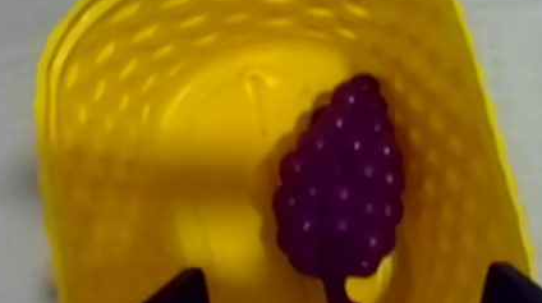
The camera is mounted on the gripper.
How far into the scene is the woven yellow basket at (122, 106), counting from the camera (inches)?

10.8 in.

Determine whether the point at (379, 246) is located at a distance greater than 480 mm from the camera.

No.

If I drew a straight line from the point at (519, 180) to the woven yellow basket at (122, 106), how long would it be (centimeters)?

24.6 cm.

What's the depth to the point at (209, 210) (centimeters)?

30.2 cm.

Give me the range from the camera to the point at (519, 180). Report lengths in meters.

0.284 m.

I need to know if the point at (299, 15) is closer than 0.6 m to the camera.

Yes.

